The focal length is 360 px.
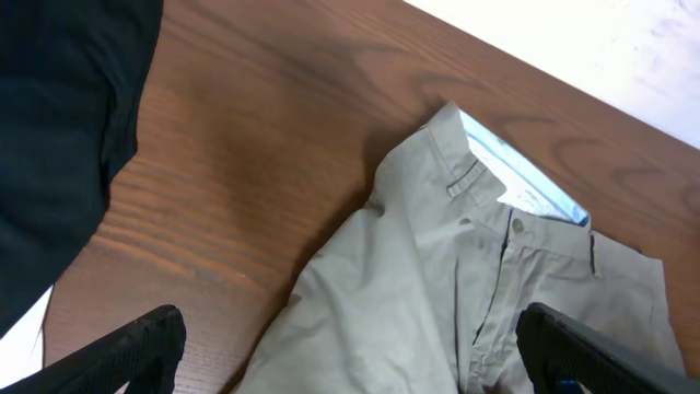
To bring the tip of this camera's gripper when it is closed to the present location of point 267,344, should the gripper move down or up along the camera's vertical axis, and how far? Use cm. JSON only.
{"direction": "down", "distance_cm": 7.7}

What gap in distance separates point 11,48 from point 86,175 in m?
0.106

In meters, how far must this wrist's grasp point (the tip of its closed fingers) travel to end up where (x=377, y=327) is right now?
0.221

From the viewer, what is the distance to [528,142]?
0.433 m

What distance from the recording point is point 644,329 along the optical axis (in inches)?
15.45

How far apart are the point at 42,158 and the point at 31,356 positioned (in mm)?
137

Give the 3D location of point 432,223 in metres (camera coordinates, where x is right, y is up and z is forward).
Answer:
(0.075, -0.025, 0.336)

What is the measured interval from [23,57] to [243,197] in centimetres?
18.7

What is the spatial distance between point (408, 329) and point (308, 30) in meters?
0.307

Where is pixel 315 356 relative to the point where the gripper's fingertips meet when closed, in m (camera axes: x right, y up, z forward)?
(-0.029, -0.090, 0.182)

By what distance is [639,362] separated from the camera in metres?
0.062

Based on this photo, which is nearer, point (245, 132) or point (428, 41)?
point (245, 132)

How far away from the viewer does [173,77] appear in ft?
1.019

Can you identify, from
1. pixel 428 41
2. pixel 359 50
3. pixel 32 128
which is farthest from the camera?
pixel 428 41

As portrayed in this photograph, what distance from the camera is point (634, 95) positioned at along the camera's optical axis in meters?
0.467

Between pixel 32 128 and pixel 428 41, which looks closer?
pixel 32 128

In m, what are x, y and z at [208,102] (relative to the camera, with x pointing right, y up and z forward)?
(-0.130, 0.085, 0.316)

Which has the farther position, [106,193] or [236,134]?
[236,134]

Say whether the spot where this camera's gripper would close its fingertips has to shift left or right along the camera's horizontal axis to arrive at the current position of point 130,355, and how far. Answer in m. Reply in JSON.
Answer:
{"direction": "left", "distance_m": 0.045}

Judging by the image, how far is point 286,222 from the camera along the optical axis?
1.037 ft

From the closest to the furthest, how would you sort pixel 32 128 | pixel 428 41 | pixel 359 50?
1. pixel 32 128
2. pixel 359 50
3. pixel 428 41

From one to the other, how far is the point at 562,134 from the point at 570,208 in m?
0.114

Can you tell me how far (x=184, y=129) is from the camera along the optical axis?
30.4 cm

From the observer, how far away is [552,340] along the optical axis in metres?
0.080

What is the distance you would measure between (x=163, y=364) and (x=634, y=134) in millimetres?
630

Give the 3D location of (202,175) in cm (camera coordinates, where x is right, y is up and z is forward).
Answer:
(-12.8, 1.8, 30.1)

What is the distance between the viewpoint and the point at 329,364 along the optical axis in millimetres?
282
